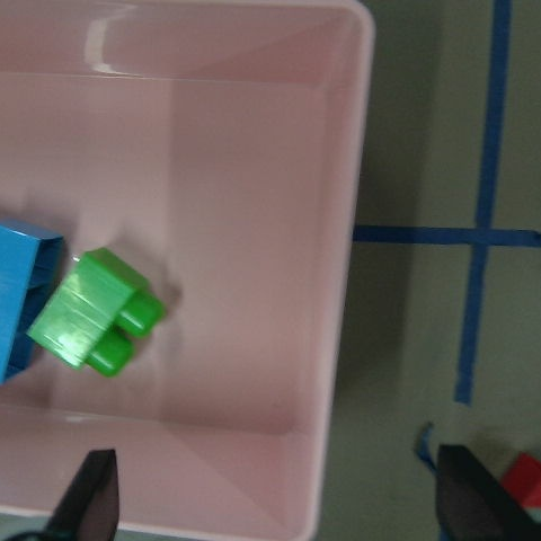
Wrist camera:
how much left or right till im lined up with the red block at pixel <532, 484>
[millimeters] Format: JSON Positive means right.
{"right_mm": 159}
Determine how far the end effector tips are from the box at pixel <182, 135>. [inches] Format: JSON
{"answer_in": 8.6}
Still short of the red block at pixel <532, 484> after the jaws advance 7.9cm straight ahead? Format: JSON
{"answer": true}
